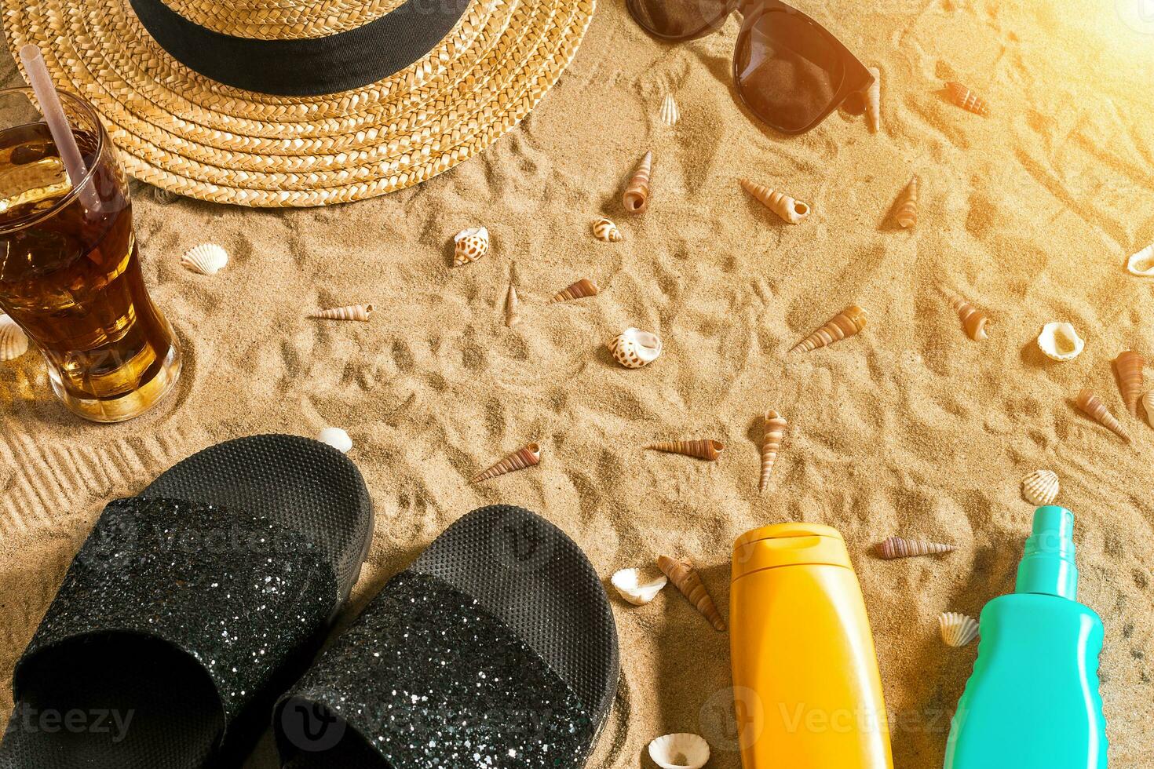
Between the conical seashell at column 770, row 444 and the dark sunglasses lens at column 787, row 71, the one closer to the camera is the conical seashell.
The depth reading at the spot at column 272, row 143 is 70.2 cm.
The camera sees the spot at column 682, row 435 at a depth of 65.0 cm.
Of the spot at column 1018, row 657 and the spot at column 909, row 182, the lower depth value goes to the spot at column 1018, row 657.
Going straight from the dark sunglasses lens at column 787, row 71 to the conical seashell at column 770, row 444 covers 21.0 cm.
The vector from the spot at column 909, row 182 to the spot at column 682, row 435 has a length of 17.9 cm.
